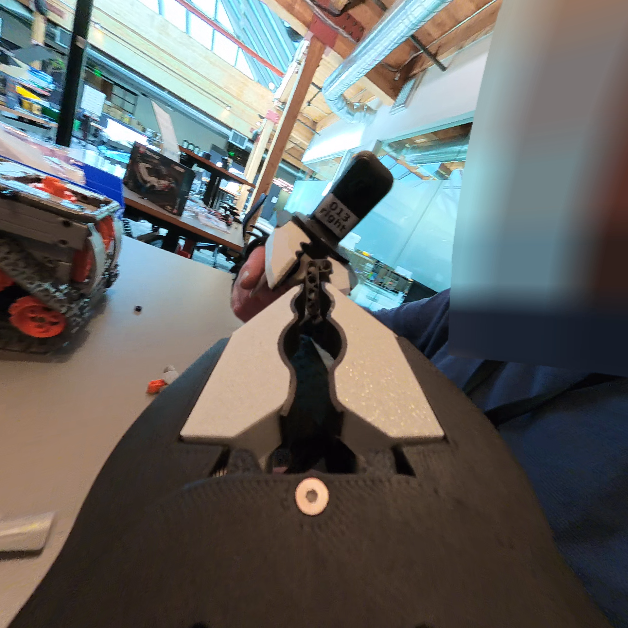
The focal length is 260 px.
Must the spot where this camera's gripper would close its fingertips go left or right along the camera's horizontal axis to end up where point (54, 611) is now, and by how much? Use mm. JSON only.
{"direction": "left", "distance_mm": 39}

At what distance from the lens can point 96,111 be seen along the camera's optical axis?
4005 mm

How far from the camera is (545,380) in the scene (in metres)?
0.231

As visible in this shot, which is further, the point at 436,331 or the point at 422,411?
the point at 436,331

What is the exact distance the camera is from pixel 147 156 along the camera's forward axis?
1.483m

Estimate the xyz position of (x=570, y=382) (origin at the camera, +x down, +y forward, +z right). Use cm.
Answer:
(5.6, 21.6, 21.0)

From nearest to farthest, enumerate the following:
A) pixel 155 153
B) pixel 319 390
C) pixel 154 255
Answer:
1. pixel 319 390
2. pixel 154 255
3. pixel 155 153

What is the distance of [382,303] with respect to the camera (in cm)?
396.7

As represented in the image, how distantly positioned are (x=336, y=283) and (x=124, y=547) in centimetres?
16.6

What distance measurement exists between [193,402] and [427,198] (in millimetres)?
4102

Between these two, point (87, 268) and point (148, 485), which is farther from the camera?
point (87, 268)

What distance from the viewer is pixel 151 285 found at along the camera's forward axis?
15.88 inches

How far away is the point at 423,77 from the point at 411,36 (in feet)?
1.782

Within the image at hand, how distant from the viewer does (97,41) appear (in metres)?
4.652

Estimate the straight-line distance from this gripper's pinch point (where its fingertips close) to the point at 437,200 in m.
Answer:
3.898

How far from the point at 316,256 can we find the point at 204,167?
2668 millimetres

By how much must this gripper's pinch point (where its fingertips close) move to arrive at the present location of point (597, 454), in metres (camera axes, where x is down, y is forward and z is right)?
(0.110, 0.026, 0.191)

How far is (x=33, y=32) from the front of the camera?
4.392 m

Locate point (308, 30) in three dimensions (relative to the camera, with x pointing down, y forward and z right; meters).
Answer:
(-3.365, 3.124, -0.060)

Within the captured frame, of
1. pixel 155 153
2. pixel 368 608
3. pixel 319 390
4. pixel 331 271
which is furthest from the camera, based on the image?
pixel 155 153

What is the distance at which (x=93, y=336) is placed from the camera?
0.258 meters

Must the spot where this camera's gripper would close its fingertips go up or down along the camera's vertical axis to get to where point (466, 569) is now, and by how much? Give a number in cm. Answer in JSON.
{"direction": "down", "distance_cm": 5.5}

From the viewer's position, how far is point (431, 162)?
3611mm

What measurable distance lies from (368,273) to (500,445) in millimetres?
4228

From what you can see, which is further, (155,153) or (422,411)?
(155,153)

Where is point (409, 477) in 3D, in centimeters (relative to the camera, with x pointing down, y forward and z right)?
(3.3, 5.3, 1.9)

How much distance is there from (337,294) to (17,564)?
0.188 meters
